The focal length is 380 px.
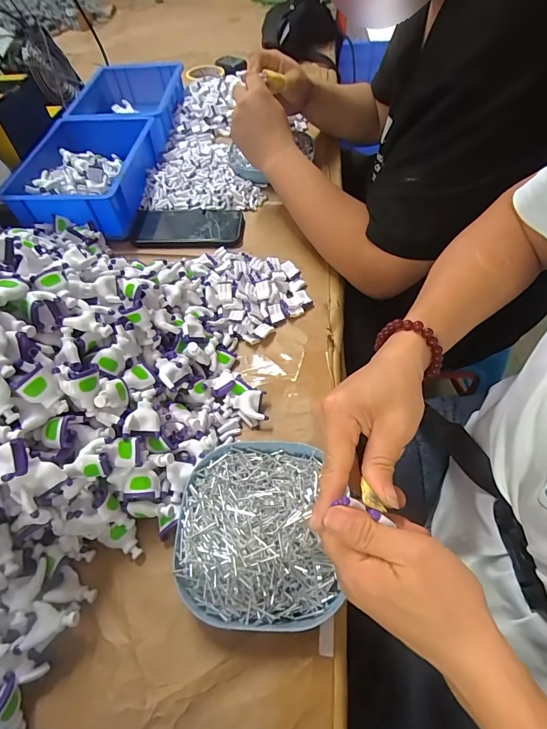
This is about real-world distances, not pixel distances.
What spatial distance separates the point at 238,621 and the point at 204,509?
0.277 feet

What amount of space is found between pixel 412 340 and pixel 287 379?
0.177 metres

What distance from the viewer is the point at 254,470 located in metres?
0.346

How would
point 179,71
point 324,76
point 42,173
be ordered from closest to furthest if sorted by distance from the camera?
point 42,173 → point 179,71 → point 324,76

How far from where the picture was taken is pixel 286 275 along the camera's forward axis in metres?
0.510

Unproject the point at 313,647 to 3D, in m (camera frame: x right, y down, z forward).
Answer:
(0.031, 0.216, 0.292)

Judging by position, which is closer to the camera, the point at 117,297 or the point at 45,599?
the point at 45,599

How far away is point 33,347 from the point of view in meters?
0.320

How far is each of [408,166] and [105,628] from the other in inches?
20.52

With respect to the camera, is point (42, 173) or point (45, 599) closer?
point (45, 599)

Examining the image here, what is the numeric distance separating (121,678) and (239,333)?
13.17 inches

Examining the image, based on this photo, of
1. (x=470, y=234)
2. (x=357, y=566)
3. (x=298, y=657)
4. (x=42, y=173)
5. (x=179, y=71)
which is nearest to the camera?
(x=357, y=566)

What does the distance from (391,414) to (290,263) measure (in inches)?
13.60

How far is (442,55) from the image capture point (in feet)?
1.218

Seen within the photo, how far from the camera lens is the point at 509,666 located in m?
0.181

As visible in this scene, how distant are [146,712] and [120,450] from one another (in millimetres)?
189

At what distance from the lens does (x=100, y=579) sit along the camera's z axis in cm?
32.9

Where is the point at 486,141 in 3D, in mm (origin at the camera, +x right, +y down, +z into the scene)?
(204, -214, 367)

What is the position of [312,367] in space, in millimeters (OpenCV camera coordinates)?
(45, 4, 436)

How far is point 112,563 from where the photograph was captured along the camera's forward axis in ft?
1.105

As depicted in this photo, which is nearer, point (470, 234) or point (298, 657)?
point (298, 657)

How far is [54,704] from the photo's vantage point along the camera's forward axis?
288 millimetres

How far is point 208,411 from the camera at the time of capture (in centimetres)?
39.6
